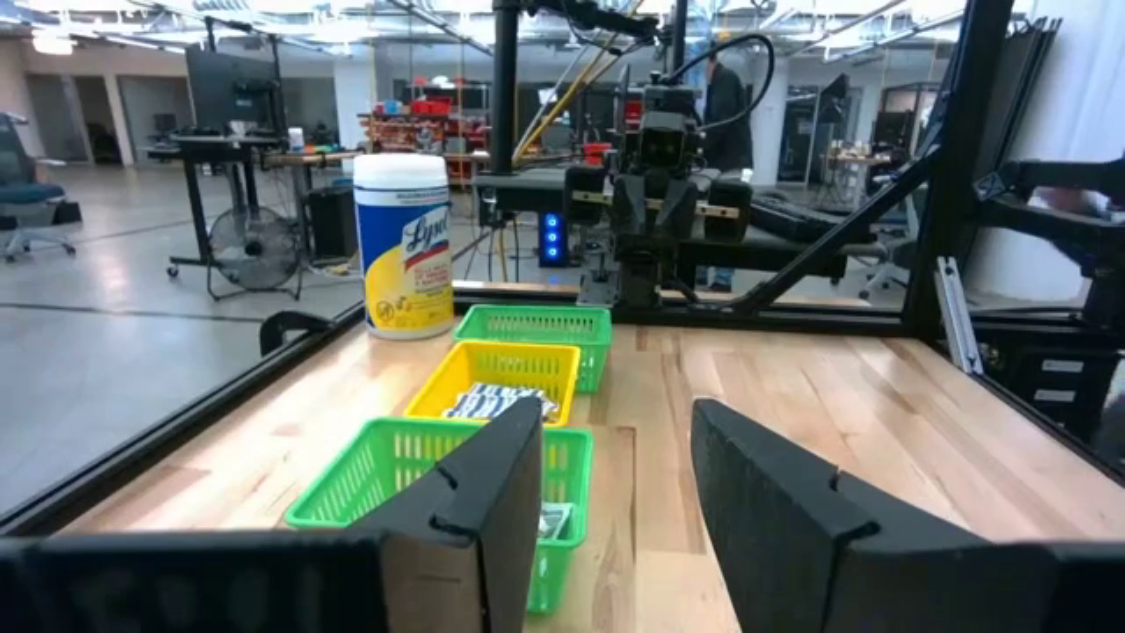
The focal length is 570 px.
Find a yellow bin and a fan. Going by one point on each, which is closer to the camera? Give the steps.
Yellow bin: at (498, 363), depth ~ 58.4 cm
Fan: at (255, 243), depth ~ 358.1 cm
Comparison: 58.4 < 358.1
Closer to the camera: yellow bin
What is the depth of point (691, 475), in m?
0.468
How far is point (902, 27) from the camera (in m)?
4.306
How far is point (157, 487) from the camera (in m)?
0.420
